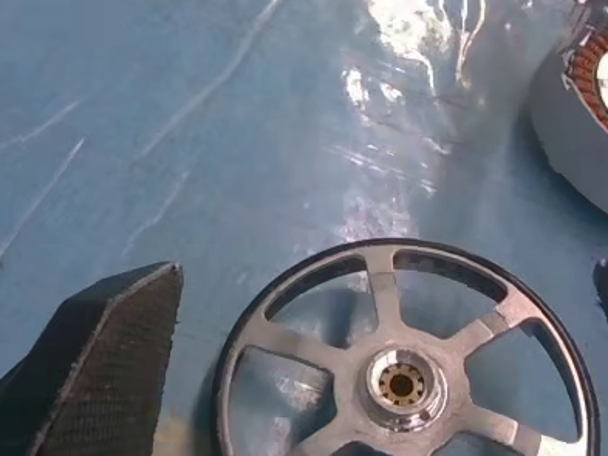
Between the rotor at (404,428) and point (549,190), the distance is 118 mm.
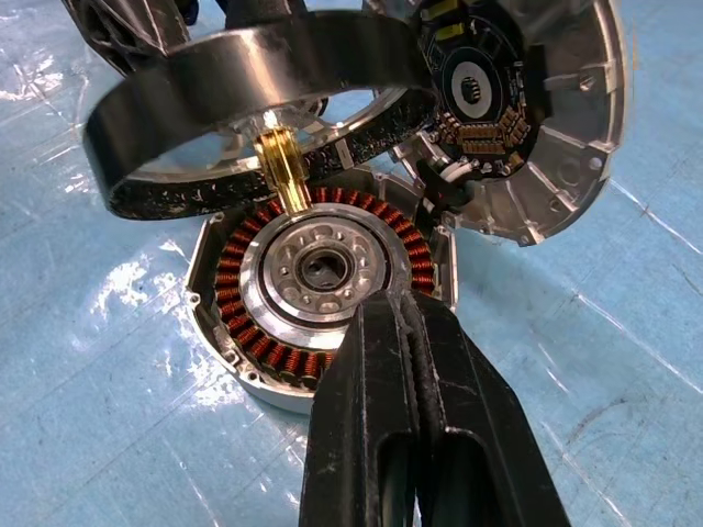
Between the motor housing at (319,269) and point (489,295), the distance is 73 mm.
